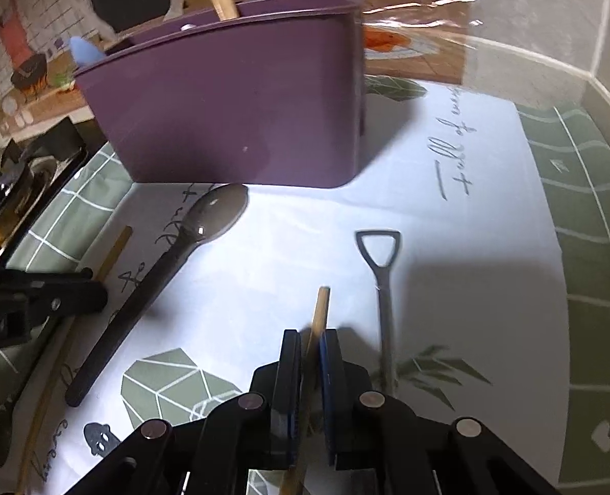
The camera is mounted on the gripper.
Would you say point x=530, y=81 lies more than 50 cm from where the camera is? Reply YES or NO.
NO
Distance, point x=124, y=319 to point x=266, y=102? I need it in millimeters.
137 mm
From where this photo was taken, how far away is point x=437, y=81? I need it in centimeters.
26 cm
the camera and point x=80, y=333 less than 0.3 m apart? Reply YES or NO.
YES
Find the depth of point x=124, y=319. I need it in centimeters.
15 cm
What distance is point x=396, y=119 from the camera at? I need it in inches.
9 in
